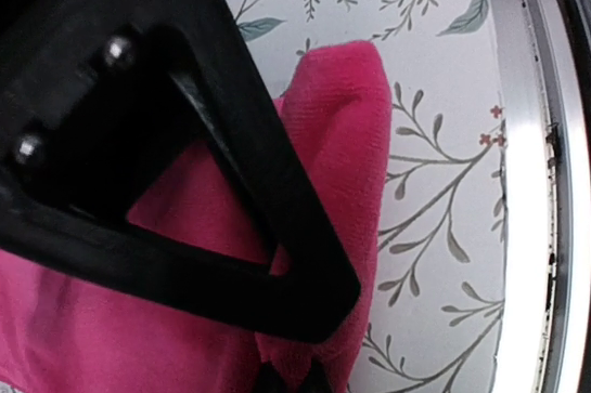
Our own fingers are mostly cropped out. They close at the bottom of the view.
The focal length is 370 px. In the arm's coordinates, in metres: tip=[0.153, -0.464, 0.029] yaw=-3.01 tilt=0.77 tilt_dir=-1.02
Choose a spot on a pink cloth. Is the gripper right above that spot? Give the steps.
Pink cloth: at (148, 378)
Where the gripper would land: (291, 376)
Offset right in the picture ~ -0.063 m
Offset up in the picture ~ -0.013 m
Picture right, in the arm's axes = (cos(yaw), sin(yaw)) = (cos(-3.01), sin(-3.01)) = (-0.991, -0.131)
Picture up, in the arm's axes = (-sin(yaw), cos(yaw)) = (0.131, -0.991)
Move = offset right * picture right + offset up * picture up = -0.063 * (-0.991, -0.131) + (-0.013) * (0.131, -0.991) = (0.061, 0.021) m
Goal = tip + move = (0.153, -0.464) + (0.061, 0.021) = (0.214, -0.443) m
Length of the move = sqrt(0.061**2 + 0.021**2) = 0.065 m
Lined up (within 0.02 m)? 0.065 >= 0.02, so no
